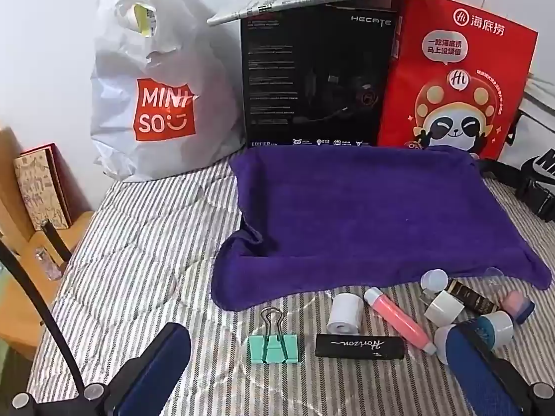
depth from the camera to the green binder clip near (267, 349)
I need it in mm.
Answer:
approx. 246 mm
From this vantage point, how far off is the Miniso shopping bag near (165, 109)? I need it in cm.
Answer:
approx. 32.1 cm
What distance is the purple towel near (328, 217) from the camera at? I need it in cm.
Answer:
approx. 36.9 cm
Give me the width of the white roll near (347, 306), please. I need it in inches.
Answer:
approx. 1.1 in
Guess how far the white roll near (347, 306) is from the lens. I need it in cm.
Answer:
approx. 26.4 cm
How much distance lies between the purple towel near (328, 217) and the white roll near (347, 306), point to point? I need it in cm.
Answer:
approx. 13.6 cm
